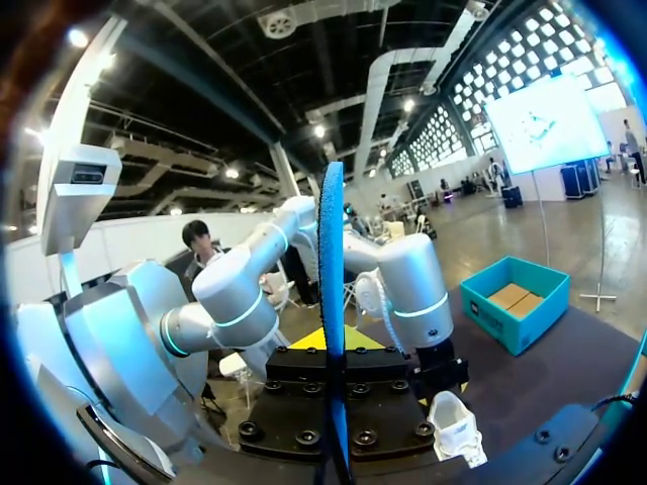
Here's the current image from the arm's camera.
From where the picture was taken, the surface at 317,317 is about 11 feet away.
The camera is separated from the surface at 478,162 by 19 feet.
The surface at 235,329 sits 1 foot from the camera.
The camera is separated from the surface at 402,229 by 10 feet.
